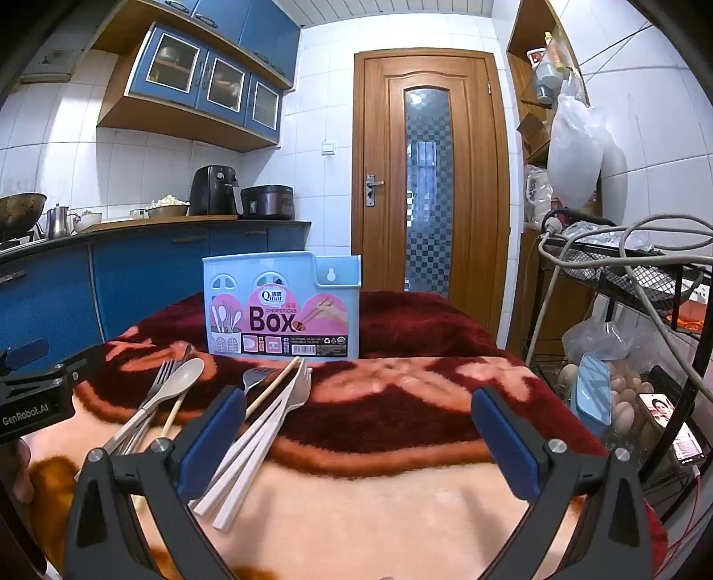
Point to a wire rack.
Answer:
(658,284)

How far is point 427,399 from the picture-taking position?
0.21 metres

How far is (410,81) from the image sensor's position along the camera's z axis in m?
1.16

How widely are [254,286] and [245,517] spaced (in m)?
0.23

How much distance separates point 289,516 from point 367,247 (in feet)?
4.84

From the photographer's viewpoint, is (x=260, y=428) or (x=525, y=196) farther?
(x=525, y=196)

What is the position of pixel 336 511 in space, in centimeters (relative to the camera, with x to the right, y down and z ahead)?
(-1.1, 10.4, 11.3)

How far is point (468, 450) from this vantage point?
153mm

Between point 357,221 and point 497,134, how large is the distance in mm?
966

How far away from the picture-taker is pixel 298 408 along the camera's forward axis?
202mm

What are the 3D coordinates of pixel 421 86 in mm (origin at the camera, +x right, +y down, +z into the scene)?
(372, -1287, 1153)

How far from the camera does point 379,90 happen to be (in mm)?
1225

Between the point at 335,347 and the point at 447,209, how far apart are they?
130.0cm

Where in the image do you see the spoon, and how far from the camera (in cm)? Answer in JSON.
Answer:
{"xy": [183, 379], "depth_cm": 20.1}

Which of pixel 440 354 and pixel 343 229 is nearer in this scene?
pixel 440 354

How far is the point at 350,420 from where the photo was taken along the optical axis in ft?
0.62

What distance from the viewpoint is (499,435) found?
7.9 centimetres

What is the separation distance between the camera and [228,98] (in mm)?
948

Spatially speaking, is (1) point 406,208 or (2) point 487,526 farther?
(1) point 406,208
